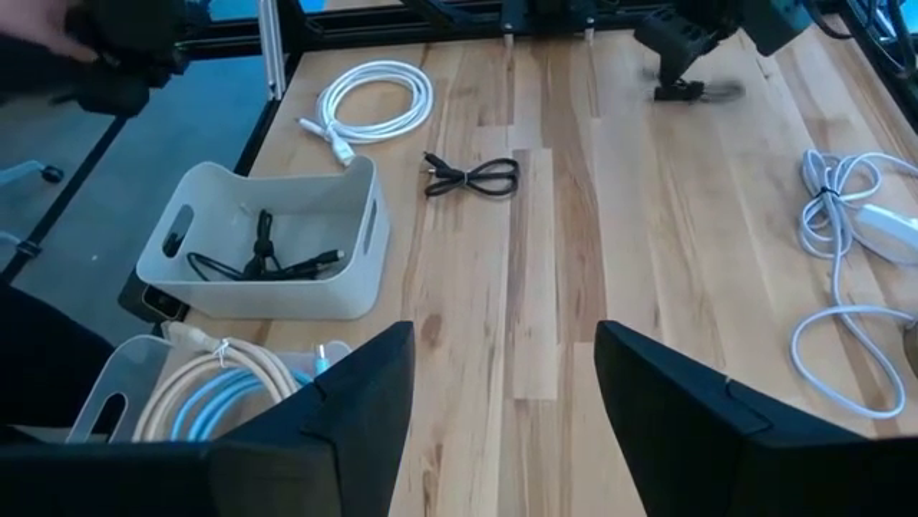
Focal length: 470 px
(1) Is the white bin at pixel (326,208) to your left, gripper-wise?
Solution: yes
(2) What forward distance along the gripper's pointing direction separates the fingertips from the white bin at pixel (326,208) (metres)?
Solution: 0.385 m
